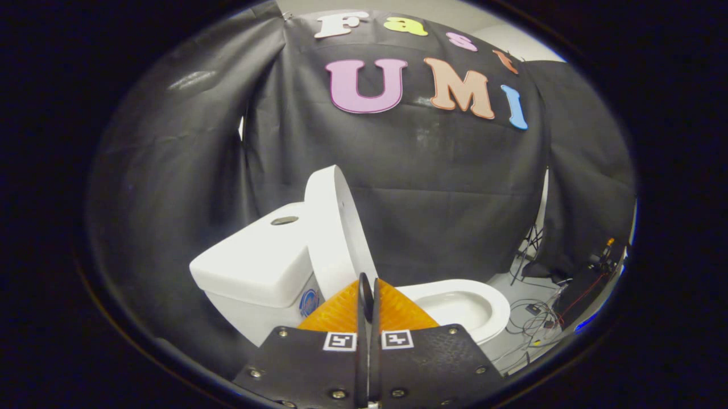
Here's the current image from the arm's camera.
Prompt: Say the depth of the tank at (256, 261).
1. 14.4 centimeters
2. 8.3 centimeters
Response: 1. 14.4 centimeters

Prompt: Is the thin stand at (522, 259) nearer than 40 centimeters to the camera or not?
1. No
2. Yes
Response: 1. No

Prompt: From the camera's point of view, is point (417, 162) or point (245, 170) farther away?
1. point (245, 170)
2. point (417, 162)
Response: 2. point (417, 162)

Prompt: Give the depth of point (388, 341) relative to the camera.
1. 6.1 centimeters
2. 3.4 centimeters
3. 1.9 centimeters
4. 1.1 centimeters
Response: 1. 6.1 centimeters

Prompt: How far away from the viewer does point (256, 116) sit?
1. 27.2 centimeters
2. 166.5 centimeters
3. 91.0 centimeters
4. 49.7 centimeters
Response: 4. 49.7 centimeters

